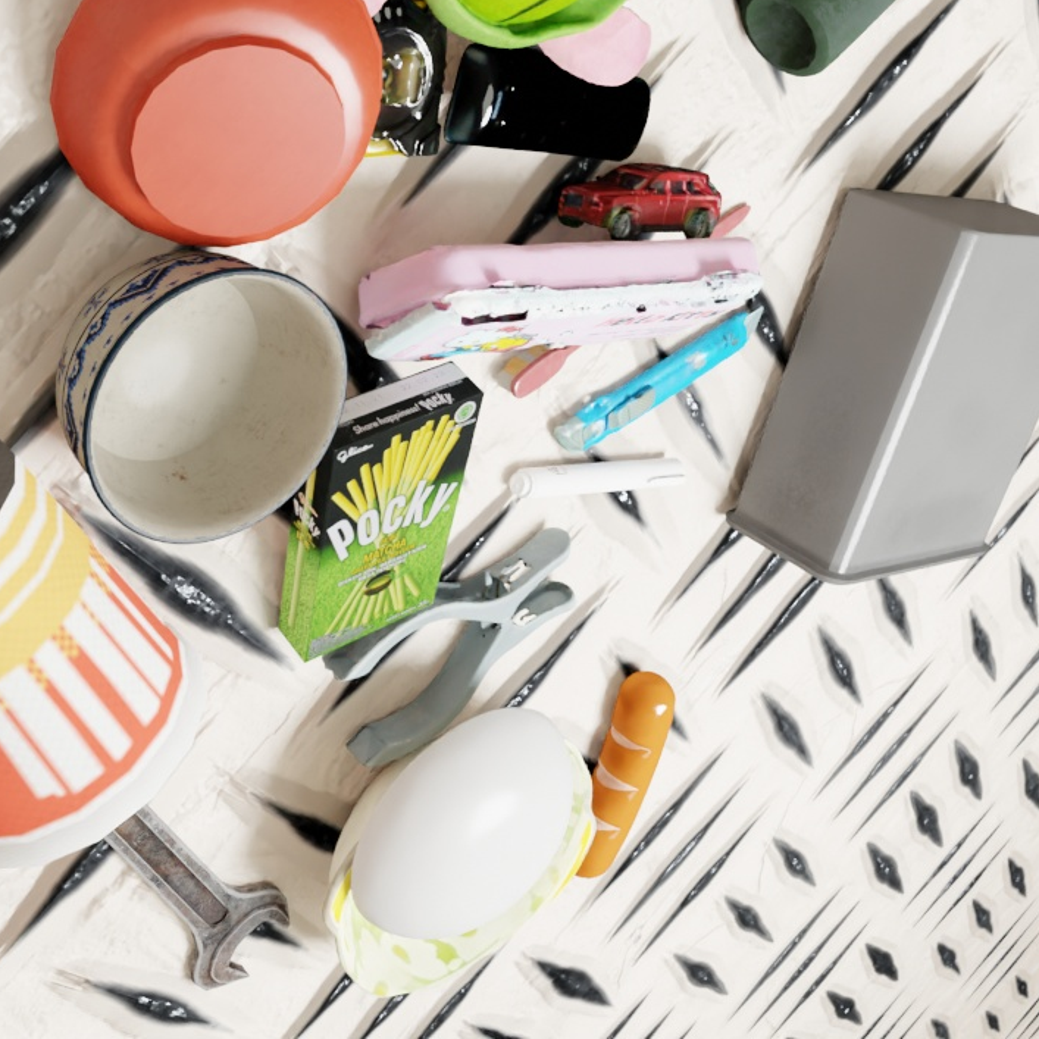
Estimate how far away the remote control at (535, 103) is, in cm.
59.5
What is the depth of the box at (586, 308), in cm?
62.3
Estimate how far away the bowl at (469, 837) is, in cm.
73.5
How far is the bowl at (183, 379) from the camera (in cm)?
53.6
